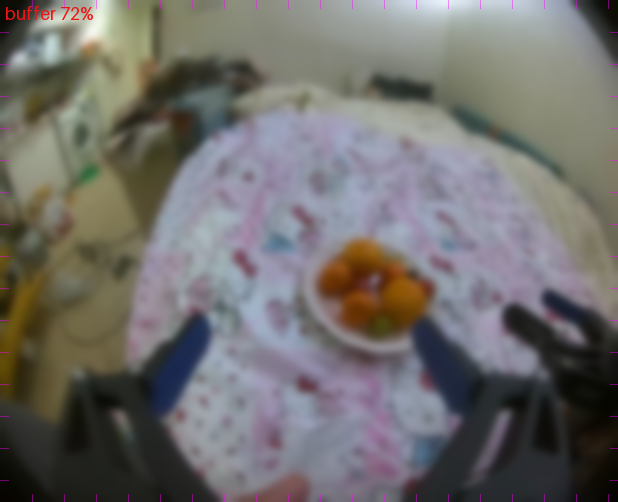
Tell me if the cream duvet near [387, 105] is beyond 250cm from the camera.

no

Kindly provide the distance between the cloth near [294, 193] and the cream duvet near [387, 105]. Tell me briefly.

Around 112.0cm, point to point.

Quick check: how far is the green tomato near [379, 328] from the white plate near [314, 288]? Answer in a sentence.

My estimate is 10.1cm.

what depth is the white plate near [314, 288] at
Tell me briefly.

Somewhere near 31.8cm.

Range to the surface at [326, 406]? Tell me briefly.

Roughly 21.4cm from the viewpoint.

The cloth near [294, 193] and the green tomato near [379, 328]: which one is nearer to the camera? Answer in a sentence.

The green tomato is the nearer one.

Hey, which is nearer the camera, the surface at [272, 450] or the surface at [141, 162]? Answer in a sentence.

The surface at [272, 450] is nearer the lens.

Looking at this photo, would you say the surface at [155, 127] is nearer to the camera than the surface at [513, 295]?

no

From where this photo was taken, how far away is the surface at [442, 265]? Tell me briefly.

Roughly 37.0cm.

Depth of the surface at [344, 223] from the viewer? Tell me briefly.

42.8cm from the camera.

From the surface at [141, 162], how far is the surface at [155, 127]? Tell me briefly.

Estimated: 12.0cm.

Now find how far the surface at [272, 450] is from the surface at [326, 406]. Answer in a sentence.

That's roughly 7.7cm.

